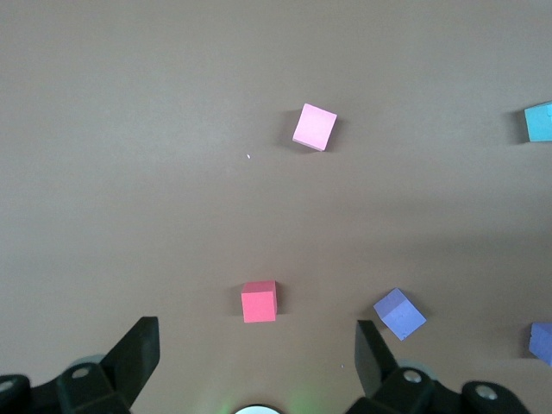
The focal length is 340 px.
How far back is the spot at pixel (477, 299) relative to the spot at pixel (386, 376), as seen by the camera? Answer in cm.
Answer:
It's 56.0 cm deeper.
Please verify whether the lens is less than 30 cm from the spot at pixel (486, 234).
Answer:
No.
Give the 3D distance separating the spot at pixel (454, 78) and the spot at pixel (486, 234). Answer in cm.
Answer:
Close to 30.5 cm.
